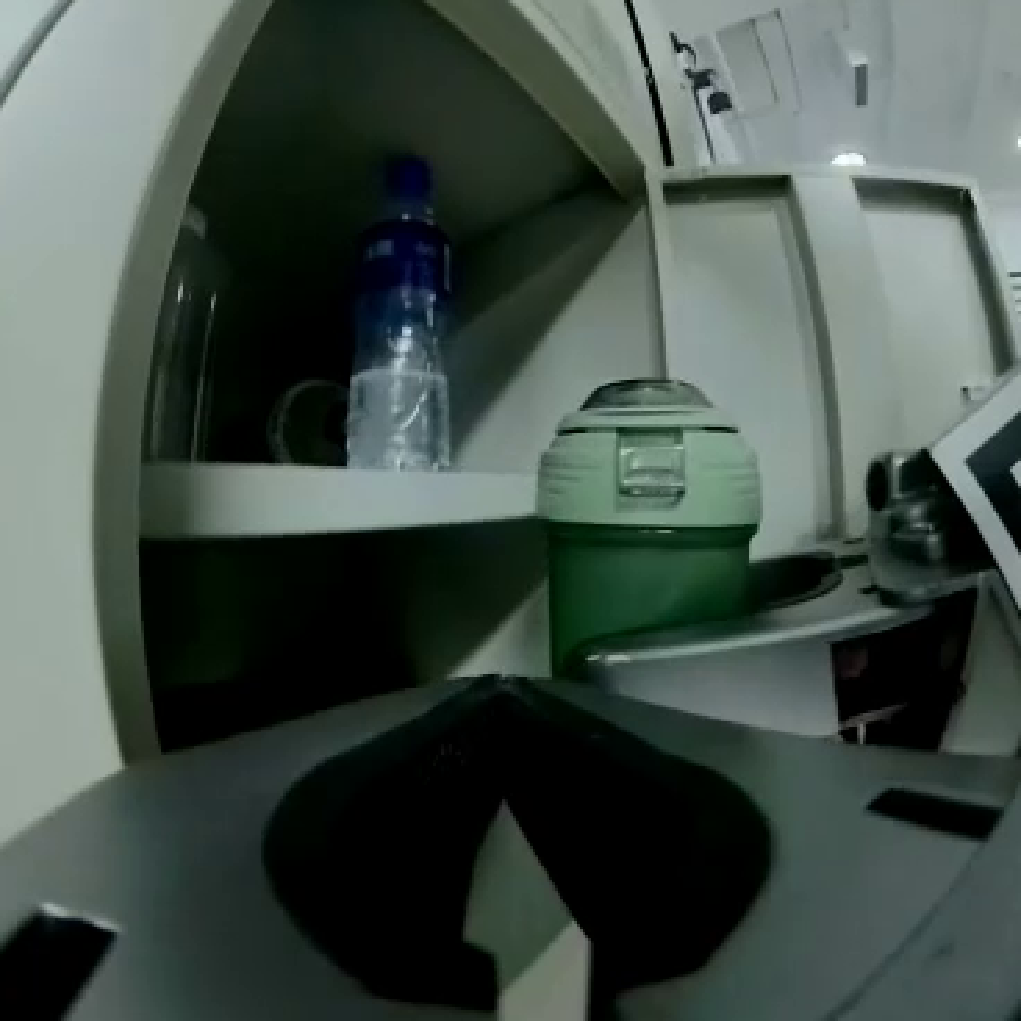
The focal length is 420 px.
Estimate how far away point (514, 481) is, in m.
0.205
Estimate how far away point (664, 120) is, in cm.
28.4
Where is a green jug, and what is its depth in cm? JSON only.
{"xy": [650, 498], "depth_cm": 12.2}
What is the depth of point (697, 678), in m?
0.097
